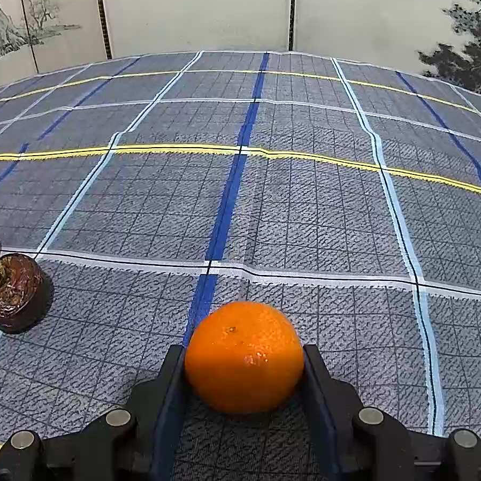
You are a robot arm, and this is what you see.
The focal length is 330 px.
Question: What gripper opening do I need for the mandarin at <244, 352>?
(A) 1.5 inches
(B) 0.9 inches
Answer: A

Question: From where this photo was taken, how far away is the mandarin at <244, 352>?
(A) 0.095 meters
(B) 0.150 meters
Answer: A

